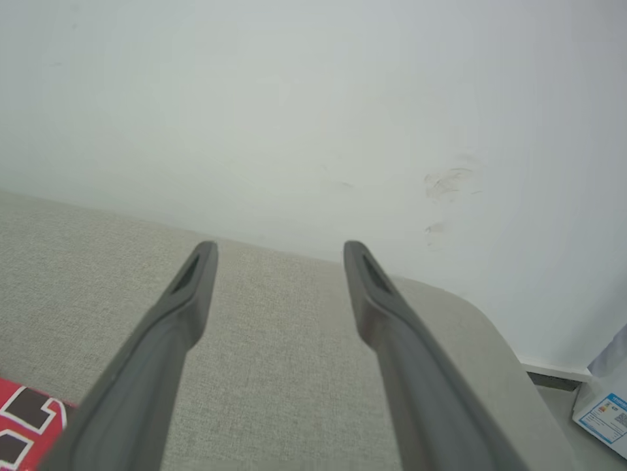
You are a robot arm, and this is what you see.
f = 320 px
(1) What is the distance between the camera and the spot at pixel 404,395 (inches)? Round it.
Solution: 3
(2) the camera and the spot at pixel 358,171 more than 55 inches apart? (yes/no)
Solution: no
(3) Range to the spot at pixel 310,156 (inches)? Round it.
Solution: 24
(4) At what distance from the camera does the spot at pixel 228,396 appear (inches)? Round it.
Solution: 10
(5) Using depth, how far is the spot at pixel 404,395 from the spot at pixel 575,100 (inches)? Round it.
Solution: 27
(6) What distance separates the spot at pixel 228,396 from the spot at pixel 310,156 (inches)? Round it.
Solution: 18
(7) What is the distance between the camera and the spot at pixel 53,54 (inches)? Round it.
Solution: 20
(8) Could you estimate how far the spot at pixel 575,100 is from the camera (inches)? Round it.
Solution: 22
